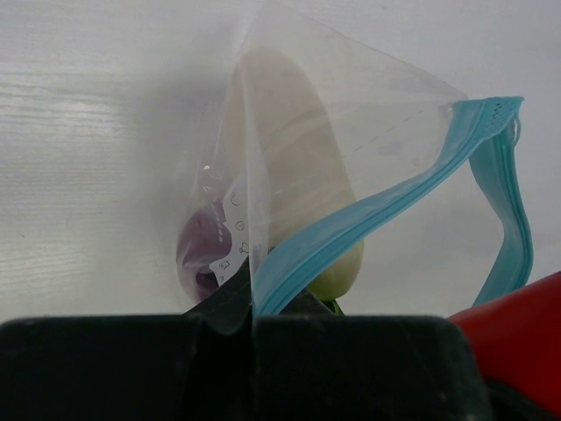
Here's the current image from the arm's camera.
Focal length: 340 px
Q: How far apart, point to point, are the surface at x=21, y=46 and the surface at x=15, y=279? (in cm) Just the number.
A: 13.7
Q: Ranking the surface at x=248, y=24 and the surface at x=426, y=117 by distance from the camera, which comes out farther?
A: surface at x=426, y=117
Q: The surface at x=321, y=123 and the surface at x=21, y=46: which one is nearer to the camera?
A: surface at x=21, y=46
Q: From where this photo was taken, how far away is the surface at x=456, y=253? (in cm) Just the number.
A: 34.2
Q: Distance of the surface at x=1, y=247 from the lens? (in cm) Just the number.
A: 20.5
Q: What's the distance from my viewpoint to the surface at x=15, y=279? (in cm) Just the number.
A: 21.2
